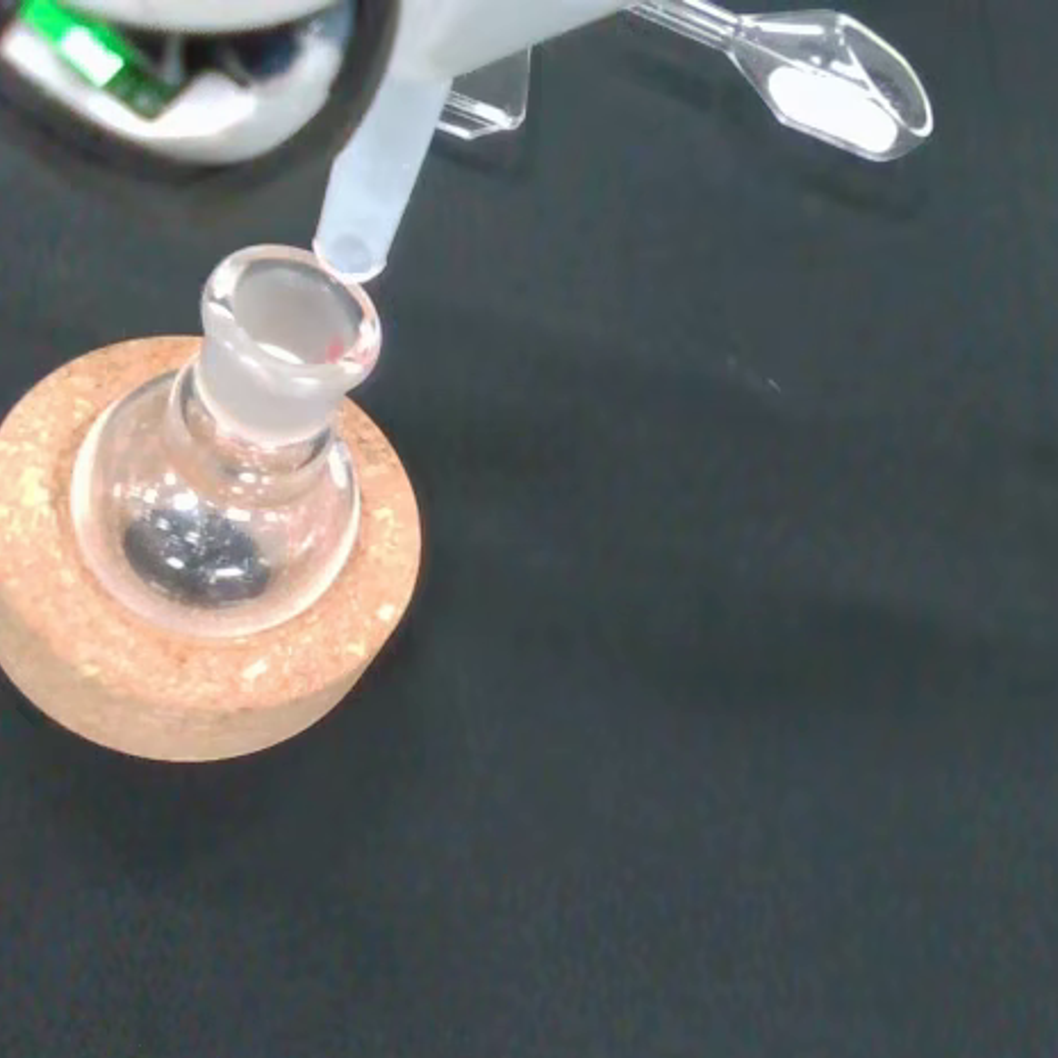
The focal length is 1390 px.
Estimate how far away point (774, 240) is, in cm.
41.1
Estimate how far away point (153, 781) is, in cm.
26.3
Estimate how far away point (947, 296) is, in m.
0.434
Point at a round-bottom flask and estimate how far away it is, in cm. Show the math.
Position in the image: (215, 494)
Edge pixels: (157, 380), (354, 535)
Apparent size = √((354 - 157)² + (535 - 380)²) = 251 px
Actual size ≈ 4.4 cm
Depth = focal length · actual size / apparent size = 1390 · 4.4 / 251 = 24.4 cm
